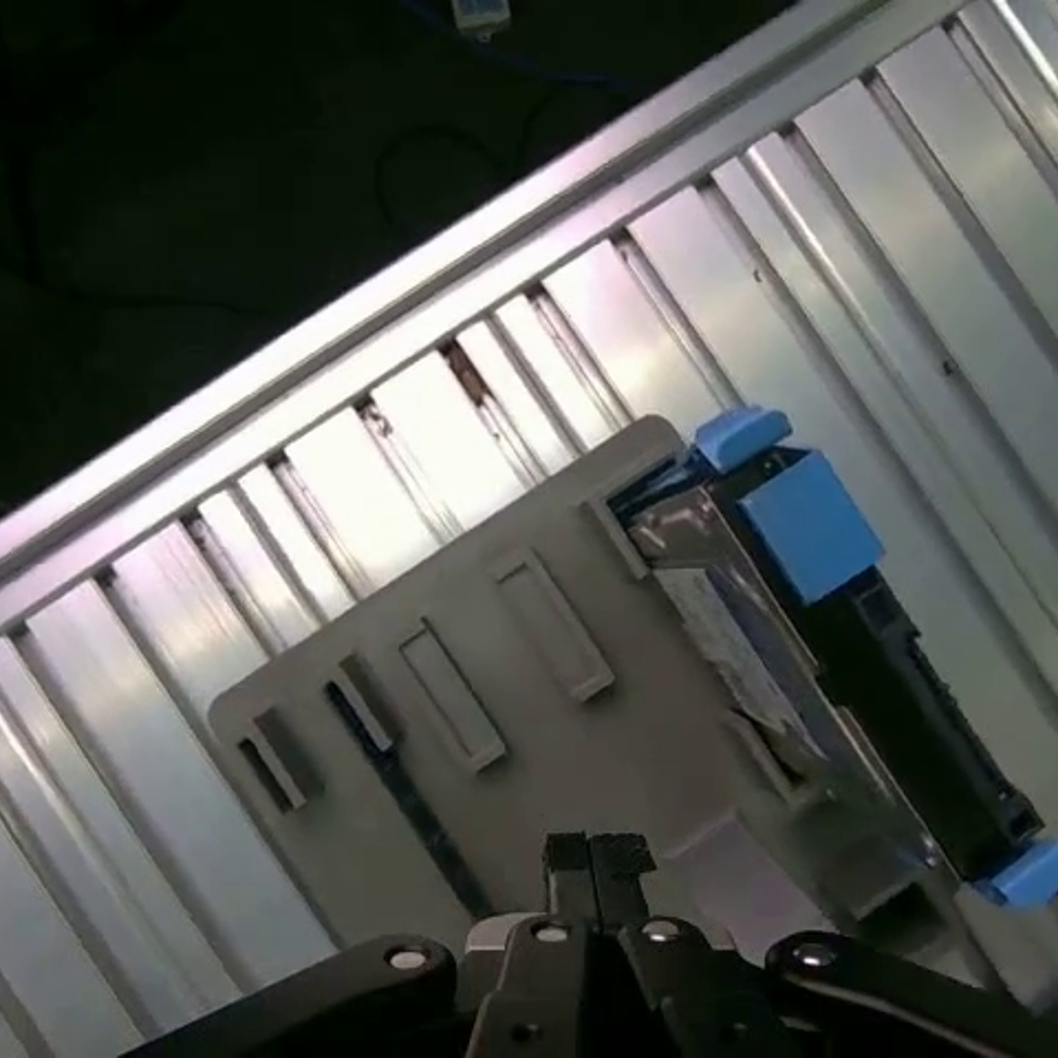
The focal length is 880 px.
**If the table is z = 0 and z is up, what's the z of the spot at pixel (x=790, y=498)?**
15.9 centimeters

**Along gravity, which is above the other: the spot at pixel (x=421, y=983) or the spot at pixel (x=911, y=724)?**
the spot at pixel (x=421, y=983)

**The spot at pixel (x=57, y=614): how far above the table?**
0.0 centimeters

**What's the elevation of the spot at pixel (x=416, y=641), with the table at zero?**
1.6 centimeters

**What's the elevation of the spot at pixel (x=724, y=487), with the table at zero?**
15.5 centimeters

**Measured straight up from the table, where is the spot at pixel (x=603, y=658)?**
1.7 centimeters

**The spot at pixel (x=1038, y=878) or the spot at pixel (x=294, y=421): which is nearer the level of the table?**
the spot at pixel (x=294, y=421)

